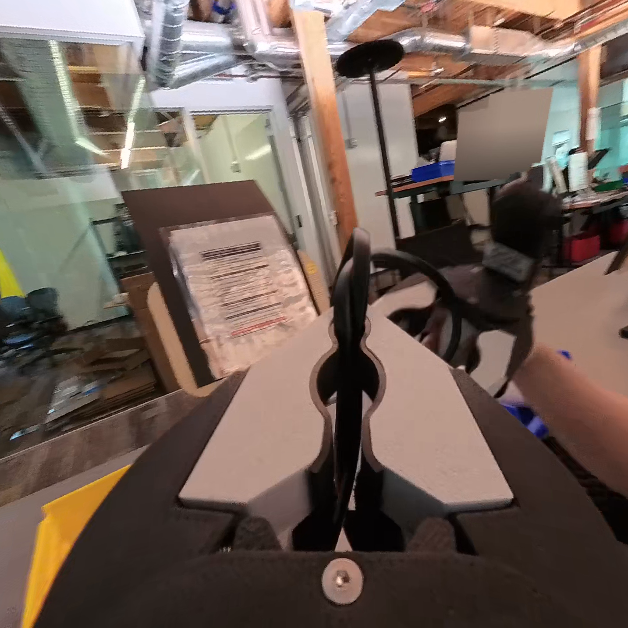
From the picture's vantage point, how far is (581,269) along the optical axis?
1.489 m

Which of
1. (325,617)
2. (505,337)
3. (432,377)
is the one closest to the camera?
(325,617)

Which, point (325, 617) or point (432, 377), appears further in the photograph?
point (432, 377)

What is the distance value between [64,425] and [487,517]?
11.448 ft

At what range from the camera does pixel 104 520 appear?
64 millimetres

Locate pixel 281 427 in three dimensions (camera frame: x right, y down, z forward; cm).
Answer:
(-0.7, 2.6, 7.9)

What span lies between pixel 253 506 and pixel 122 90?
408.7cm

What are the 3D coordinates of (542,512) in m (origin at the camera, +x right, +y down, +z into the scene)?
(0.041, 0.035, 0.055)

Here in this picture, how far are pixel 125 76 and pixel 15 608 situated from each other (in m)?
3.531

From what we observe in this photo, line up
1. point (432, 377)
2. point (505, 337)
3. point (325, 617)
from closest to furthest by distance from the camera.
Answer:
point (325, 617) < point (432, 377) < point (505, 337)

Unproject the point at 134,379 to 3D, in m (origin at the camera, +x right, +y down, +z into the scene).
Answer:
(-1.444, 0.573, 3.089)

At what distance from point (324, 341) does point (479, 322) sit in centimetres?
20.9

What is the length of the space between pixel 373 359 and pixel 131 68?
3.466 meters

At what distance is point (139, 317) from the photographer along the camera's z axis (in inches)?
111.68

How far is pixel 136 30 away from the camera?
2568 mm

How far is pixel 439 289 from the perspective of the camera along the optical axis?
295 mm

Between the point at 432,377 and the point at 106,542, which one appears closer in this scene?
the point at 106,542

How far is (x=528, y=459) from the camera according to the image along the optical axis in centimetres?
6.5

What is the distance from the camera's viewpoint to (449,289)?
28.0 cm

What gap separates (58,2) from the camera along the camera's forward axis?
239.2cm

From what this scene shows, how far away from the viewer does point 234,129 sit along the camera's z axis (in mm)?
5080

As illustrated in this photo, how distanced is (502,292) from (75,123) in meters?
6.240
